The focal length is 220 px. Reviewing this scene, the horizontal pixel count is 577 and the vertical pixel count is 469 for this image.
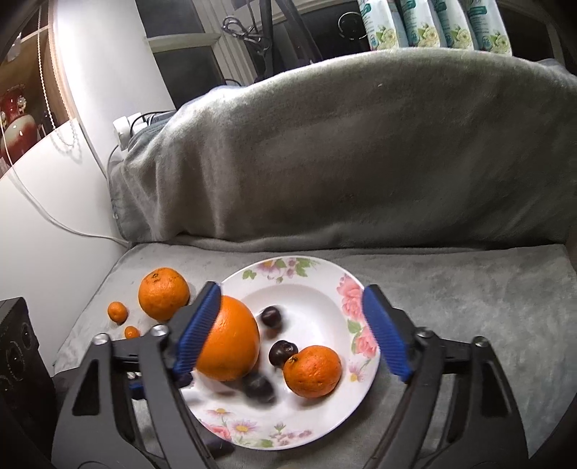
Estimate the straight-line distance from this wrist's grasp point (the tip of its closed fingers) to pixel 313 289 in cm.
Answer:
7.5

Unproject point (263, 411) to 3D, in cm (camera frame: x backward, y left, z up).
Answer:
(-12.4, 2.0, -13.9)

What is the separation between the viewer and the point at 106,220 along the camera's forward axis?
419mm

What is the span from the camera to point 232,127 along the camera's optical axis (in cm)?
19.3

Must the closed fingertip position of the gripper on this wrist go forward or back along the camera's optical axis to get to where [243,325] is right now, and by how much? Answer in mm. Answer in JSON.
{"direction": "forward", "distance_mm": 25}

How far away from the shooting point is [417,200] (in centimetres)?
18.2

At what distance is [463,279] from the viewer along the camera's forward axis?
0.16 meters

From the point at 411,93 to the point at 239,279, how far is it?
0.768 feet

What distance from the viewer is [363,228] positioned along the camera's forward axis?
23.1 cm

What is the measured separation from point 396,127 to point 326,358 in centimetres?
17.6

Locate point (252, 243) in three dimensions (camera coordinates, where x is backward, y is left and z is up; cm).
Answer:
(-30.9, 5.3, -2.2)

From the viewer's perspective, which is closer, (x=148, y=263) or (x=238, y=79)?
(x=148, y=263)

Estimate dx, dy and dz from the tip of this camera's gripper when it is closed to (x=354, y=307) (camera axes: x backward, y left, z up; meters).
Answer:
(-0.033, -0.050, -0.026)

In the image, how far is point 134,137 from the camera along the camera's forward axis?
0.28m

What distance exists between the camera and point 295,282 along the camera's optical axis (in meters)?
0.21

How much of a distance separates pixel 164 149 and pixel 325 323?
0.941 feet

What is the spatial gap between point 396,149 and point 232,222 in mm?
219

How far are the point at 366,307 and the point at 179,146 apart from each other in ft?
0.88

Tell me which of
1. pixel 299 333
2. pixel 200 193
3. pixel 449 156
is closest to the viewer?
pixel 449 156

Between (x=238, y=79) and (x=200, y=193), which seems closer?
(x=200, y=193)

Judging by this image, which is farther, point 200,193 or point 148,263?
point 148,263

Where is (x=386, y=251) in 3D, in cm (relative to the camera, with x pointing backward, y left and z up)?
(-22.8, -10.6, -2.6)

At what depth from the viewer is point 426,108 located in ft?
0.42

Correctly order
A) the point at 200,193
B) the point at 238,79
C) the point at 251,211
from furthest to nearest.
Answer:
the point at 238,79 → the point at 200,193 → the point at 251,211

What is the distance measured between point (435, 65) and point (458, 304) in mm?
193

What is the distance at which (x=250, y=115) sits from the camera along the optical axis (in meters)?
0.18

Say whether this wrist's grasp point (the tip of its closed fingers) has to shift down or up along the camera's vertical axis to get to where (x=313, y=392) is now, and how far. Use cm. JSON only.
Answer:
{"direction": "down", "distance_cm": 7.1}
